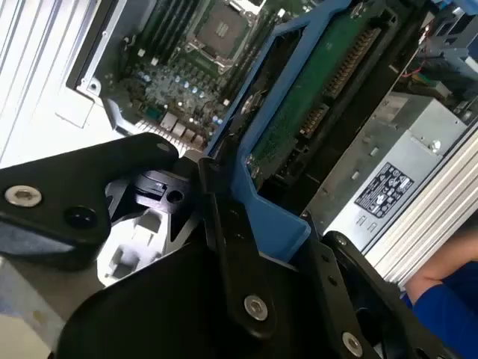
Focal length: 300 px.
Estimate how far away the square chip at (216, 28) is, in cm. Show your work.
Actual span ≈ 5.6 cm
Endpoints: (205, 21), (239, 41)
Span in the image = √((239 − 205)² + (41 − 21)²) = 39 px
Distance from the camera = focal length × actual span ÷ span in the image = 300 × 5.6 ÷ 39 = 43.1 cm
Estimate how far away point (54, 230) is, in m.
0.062
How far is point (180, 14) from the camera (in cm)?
41.2
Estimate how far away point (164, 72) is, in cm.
43.7
